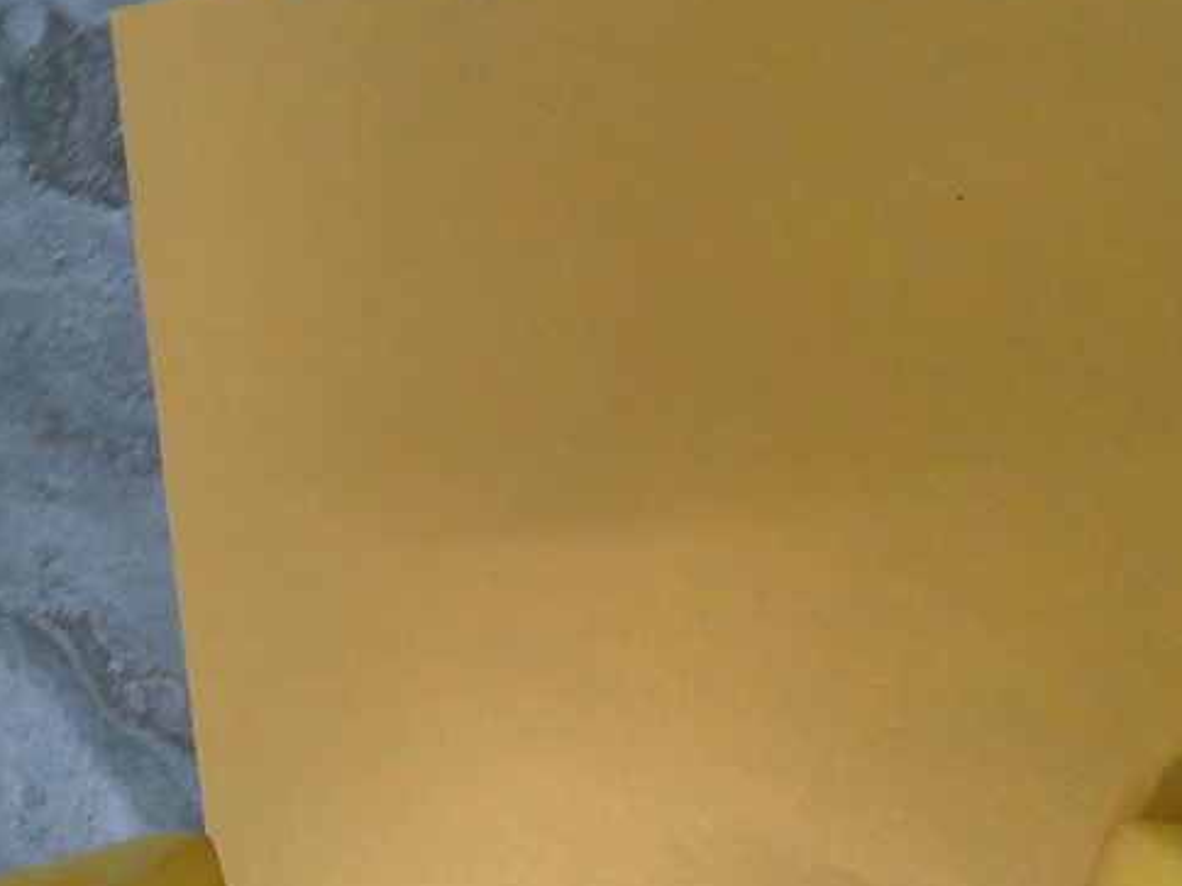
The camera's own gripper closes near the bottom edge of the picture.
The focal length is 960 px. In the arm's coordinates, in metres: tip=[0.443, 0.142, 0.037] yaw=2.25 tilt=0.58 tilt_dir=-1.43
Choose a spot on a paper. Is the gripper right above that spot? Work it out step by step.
Paper: pixel (777, 396)
Where the gripper would land: (754, 791)
Error right in the picture ≈ 0.004 m
Error up in the picture ≈ 0.046 m
Picture right, in the arm's axes = (cos(yaw), sin(yaw)) = (cos(2.25), sin(2.25)) = (-0.628, 0.778)
Picture up, in the arm's axes = (-sin(yaw), cos(yaw)) = (-0.778, -0.628)
Move = error right · picture right + error up · picture up = 0.004 · (-0.628, 0.778) + 0.046 · (-0.778, -0.628) = (-0.038, -0.026) m
Goal = tip + move = (0.443, 0.142) + (-0.038, -0.026) = (0.405, 0.116) m
Length of the move = √((-0.038)² + (-0.026)²) = 0.046 m
Lined up (within 0.02 m)? 0.046 ≥ 0.02, so no
